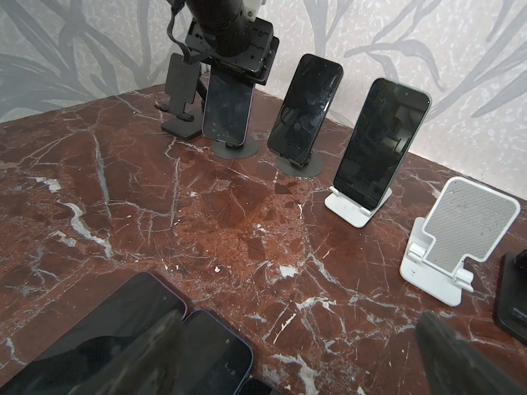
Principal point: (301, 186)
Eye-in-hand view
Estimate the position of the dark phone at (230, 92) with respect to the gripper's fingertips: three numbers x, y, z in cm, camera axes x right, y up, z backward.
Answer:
(-10.6, 19.0, -26.8)
